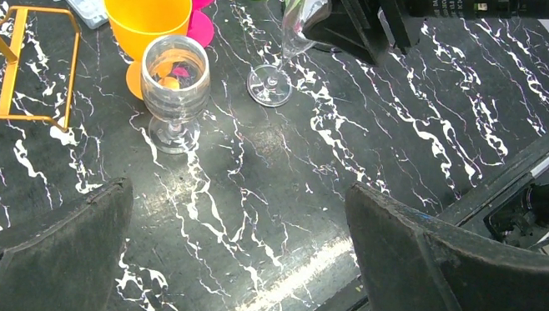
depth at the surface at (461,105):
62.0 cm
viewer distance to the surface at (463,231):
9.6 cm
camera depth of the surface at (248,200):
48.0 cm
